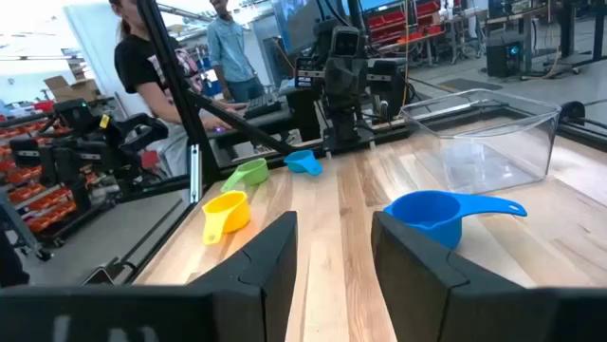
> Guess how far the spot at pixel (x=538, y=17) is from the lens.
363.2 cm.
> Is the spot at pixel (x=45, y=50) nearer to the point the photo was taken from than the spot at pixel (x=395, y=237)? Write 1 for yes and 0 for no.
0
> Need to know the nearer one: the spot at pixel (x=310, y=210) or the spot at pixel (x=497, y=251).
The spot at pixel (x=497, y=251).
